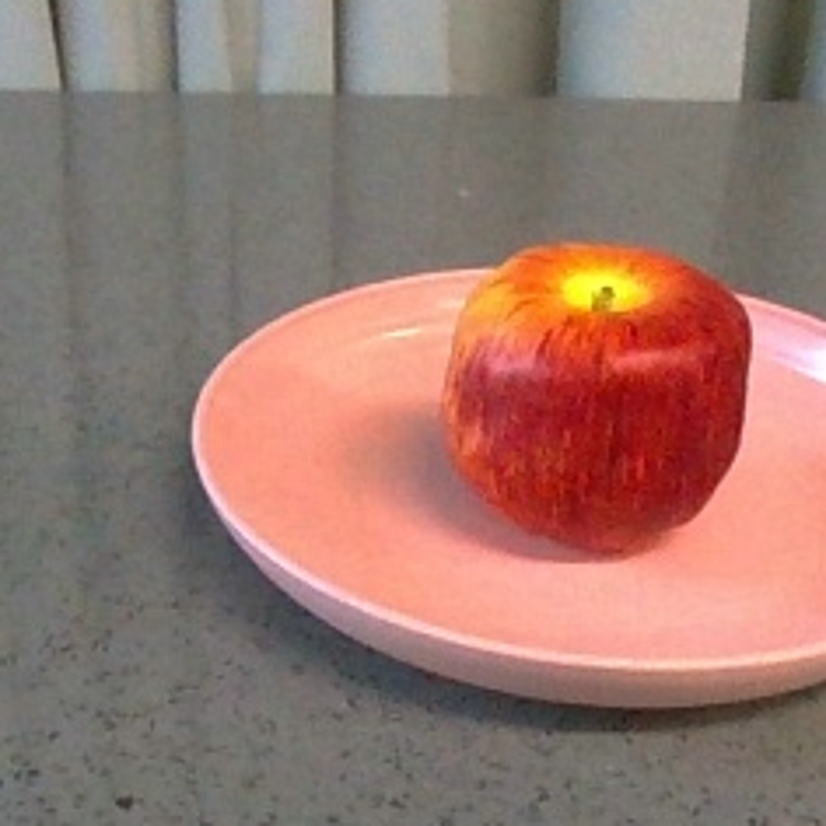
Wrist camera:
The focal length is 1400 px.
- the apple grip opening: 2.6 inches
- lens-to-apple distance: 11.7 inches
